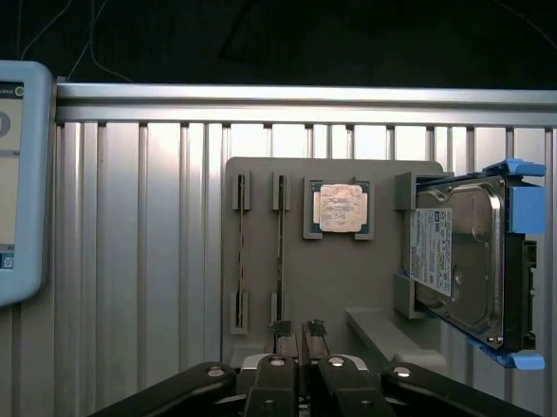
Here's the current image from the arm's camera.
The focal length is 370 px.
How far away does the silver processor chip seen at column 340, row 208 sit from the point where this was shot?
around 34.0 centimetres
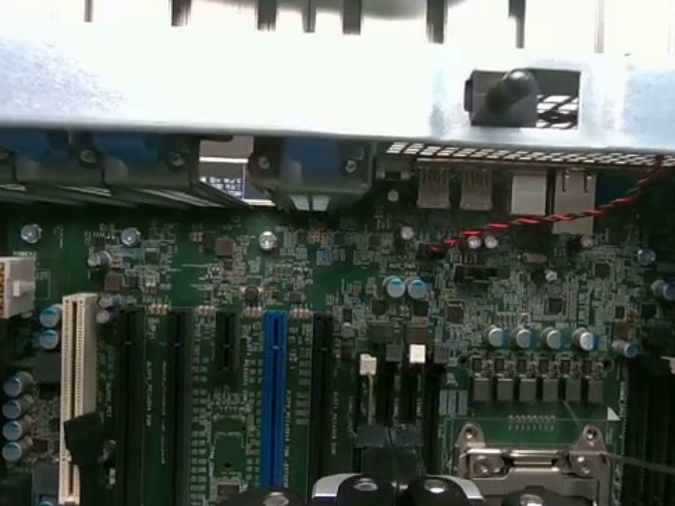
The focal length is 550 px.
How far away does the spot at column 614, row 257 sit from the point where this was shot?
around 24.7 centimetres
